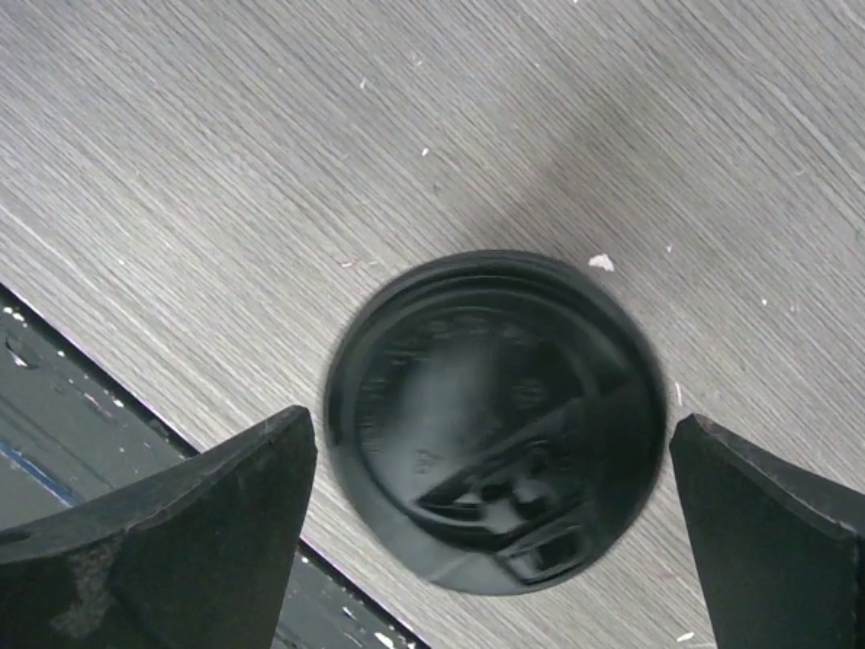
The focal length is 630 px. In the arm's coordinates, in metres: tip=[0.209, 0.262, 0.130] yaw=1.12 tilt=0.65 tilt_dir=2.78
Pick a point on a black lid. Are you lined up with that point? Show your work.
Black lid: at (497, 405)
Where the gripper would land, going straight down: (491, 425)
Offset right in the image ≈ 0.001 m
Offset up in the image ≈ 0.006 m
Image right, in the arm's axes = (cos(yaw), sin(yaw)) = (cos(1.12), sin(1.12)) = (0.436, 0.900)
Image up, in the arm's axes = (-sin(yaw), cos(yaw)) = (-0.900, 0.436)
Move = offset right * image right + offset up * image up = 0.001 * (0.436, 0.900) + 0.006 * (-0.900, 0.436) = (-0.005, 0.004) m
Goal = tip + move = (0.209, 0.262) + (-0.005, 0.004) = (0.204, 0.266) m
Length of the move = sqrt((-0.005)^2 + 0.004^2) = 0.006 m
Lined up (within 0.02 m)? 0.006 < 0.02, so yes
